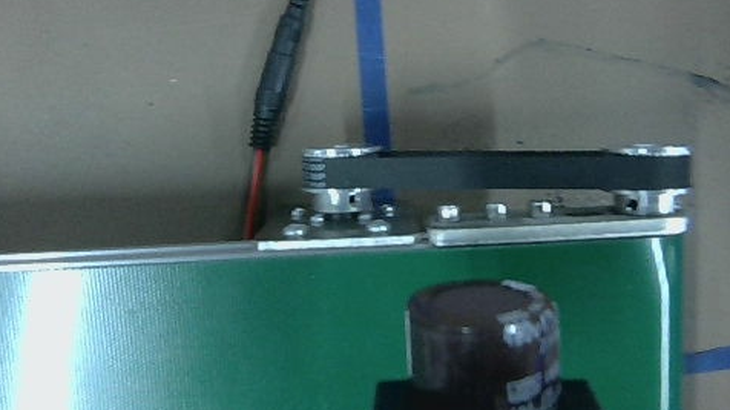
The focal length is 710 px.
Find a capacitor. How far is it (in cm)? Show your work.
Pixel: (483, 338)
Opposite edges: (412, 408), (555, 404)
Span in the image = sqrt((555 - 412)^2 + (408 - 404)^2) = 143 px
Physical span ≈ 2.8 cm
Depth = focal length * physical span / span in the image = 710 * 2.8 / 143 = 13.9 cm
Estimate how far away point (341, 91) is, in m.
0.268
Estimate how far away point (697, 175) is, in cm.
28.7
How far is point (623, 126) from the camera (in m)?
0.282
